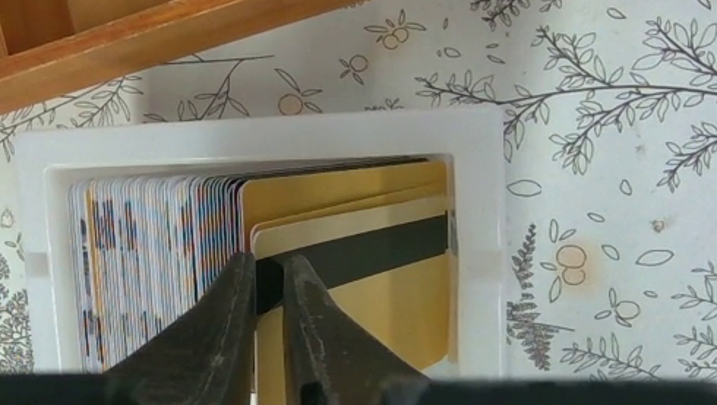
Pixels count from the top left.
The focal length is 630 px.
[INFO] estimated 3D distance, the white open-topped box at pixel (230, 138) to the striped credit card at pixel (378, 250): 4.9 cm
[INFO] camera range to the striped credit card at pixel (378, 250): 16.7 cm
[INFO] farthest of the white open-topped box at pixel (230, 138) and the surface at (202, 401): the white open-topped box at pixel (230, 138)
